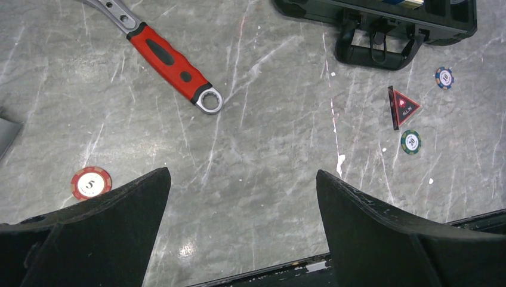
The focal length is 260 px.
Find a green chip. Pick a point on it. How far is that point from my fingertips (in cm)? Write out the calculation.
Where the fingertips would meet: pixel (241, 175), depth ≈ 14.9 cm
Green chip: pixel (410, 139), depth ≈ 41.4 cm
Forward = object depth - fingertip depth = 41.4 - 14.9 = 26.5 cm
Right of the fingertips ≈ 26.2 cm
Down from the fingertips ≈ -2.7 cm
Straight-line distance = sqrt(forward^2 + right^2 + down^2) = sqrt(26.5^2 + 26.2^2 + (-2.7)^2) = 37.4 cm
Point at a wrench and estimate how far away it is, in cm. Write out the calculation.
Pixel: (164, 58)
Edge pixels: (146, 59), (164, 39)
Apparent span = sqrt((164 - 146)^2 + (59 - 39)^2) = 27 px
Real span ≈ 3.2 cm
Distance from the camera = focal length * real span / apparent span = 260 * 3.2 / 27 = 30.8 cm
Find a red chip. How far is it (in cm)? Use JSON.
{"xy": [92, 182], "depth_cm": 28.3}
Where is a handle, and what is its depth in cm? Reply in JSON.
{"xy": [354, 55], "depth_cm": 37.3}
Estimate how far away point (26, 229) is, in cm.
5.7
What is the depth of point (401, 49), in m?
0.41
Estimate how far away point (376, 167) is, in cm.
39.3
